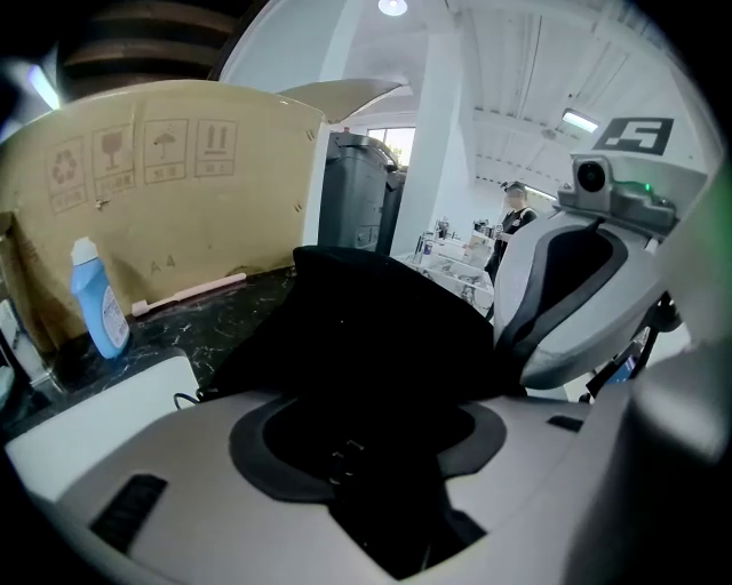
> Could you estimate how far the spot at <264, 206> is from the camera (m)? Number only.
0.23
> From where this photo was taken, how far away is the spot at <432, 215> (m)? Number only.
1.05
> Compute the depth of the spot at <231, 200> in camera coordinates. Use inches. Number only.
7
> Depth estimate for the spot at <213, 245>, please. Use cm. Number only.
19
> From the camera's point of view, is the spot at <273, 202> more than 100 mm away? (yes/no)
yes
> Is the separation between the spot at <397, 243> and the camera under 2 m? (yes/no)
yes
